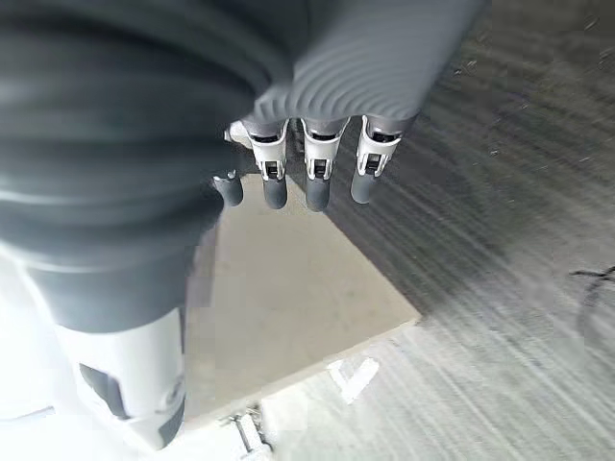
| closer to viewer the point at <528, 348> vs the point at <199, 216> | The point at <199, 216> |
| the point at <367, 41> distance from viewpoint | 65 mm |
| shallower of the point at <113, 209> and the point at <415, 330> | The point at <113, 209> |
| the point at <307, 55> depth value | 61 mm |
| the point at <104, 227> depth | 47 mm |
